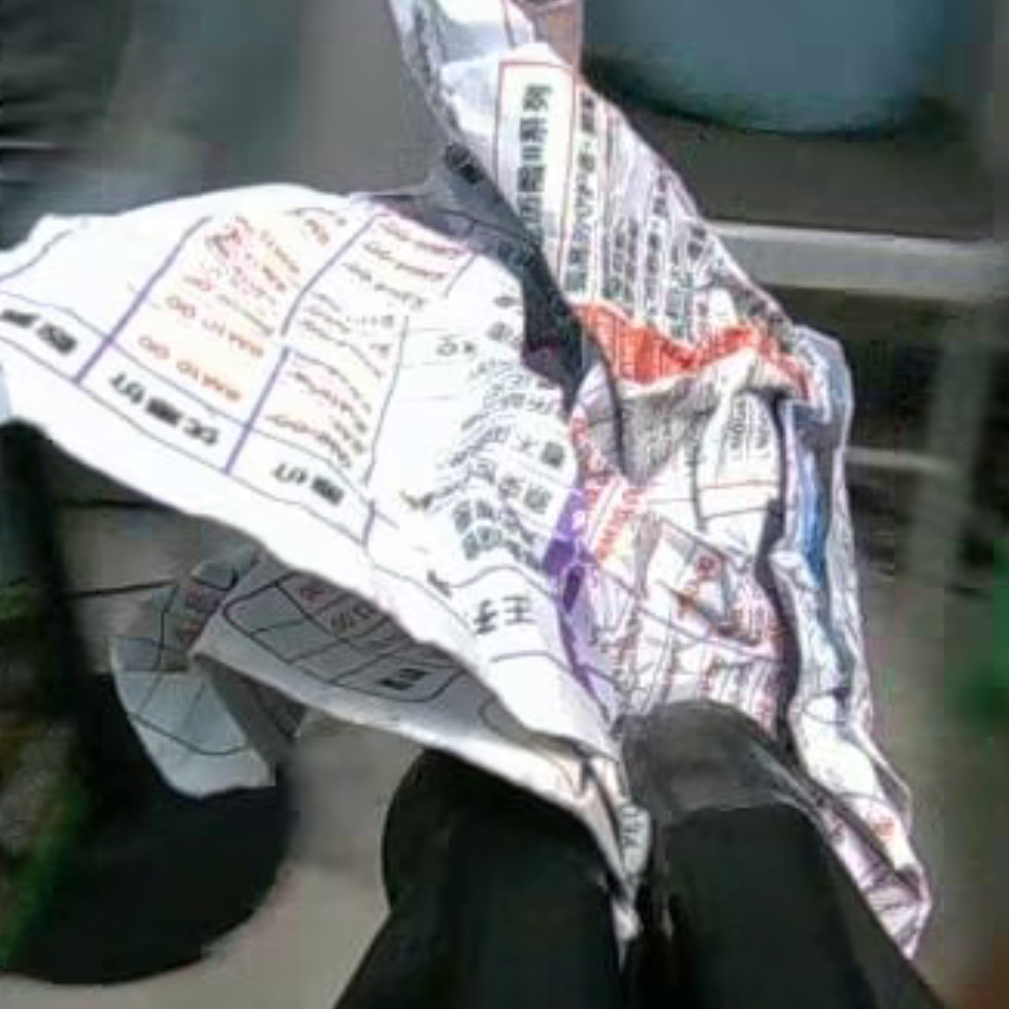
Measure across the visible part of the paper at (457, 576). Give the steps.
True size ≈ 7.9 cm
Edge pixels: (171, 776), (809, 332)
Size in the image = √((809 − 171)² + (776 − 332)²) = 777 px
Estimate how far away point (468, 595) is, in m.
0.08
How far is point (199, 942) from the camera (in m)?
0.91
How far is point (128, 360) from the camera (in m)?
0.07
